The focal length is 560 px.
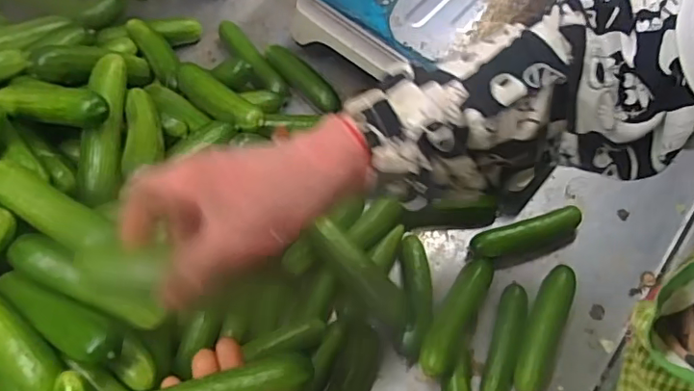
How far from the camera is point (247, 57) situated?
0.654m

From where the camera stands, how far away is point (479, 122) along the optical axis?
332 millimetres

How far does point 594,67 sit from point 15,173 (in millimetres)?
416

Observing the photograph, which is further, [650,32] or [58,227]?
[58,227]

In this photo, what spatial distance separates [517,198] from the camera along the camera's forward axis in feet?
1.901

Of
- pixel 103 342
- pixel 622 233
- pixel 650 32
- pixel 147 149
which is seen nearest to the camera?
pixel 650 32

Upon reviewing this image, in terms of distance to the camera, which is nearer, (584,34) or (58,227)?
(584,34)

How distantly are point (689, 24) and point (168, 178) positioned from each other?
0.298 m

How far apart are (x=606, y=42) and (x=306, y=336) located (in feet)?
1.100

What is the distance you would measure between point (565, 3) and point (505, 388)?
344 mm

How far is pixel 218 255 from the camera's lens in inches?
12.22

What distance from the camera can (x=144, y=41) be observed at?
62.2 cm

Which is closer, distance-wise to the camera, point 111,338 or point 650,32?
point 650,32

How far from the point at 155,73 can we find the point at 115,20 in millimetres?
95

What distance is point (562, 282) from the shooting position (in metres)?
0.523

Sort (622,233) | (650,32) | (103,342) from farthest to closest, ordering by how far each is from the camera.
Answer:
(622,233)
(103,342)
(650,32)

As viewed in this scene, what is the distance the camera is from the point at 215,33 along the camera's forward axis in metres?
0.675

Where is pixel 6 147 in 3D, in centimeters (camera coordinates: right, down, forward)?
(-27.0, -3.8, 46.5)

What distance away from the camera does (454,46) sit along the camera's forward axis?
1.786 ft

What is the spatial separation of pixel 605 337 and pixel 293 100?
41.9cm

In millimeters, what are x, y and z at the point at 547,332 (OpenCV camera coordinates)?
(186, 127, 499)

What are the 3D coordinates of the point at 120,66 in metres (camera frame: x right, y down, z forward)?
(-0.201, -0.115, 0.515)

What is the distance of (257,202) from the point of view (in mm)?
310
